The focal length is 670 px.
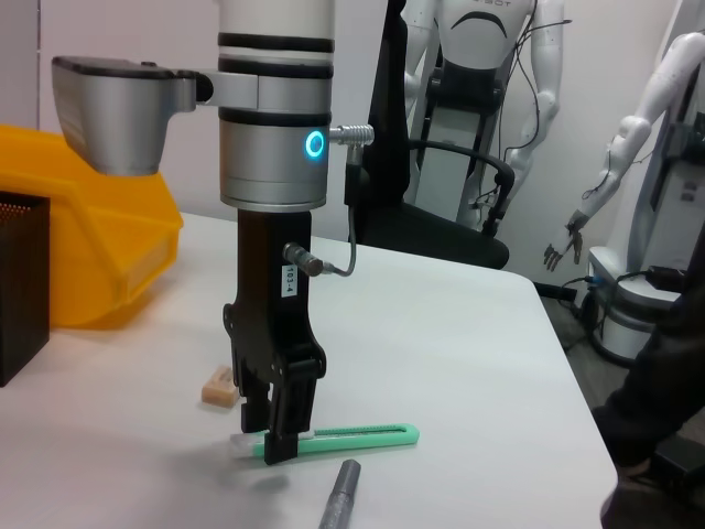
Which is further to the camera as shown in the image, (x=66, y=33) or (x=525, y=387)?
(x=66, y=33)

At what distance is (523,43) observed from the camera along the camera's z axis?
2297mm

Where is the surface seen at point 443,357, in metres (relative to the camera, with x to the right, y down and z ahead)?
(0.083, 0.076, 0.566)

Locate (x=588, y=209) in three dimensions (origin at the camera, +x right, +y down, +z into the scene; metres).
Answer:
(0.847, -0.201, 2.350)

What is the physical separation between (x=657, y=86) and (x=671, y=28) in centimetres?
40.8

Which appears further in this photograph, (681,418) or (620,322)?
(620,322)

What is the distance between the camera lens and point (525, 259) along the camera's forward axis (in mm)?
2797

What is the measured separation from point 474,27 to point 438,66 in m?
0.226

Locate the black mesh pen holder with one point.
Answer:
(20, 289)

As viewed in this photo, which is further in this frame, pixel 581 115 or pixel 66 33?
pixel 581 115

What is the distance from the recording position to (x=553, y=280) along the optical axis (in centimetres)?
284.1

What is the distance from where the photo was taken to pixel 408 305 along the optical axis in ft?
2.158

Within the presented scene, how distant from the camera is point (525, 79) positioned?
2.348 metres

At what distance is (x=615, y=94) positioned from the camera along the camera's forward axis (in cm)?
256.4

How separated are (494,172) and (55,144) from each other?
2.062 meters

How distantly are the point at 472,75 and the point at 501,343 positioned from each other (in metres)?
1.883

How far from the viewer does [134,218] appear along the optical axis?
599mm

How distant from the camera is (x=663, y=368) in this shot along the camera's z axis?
1.398 m
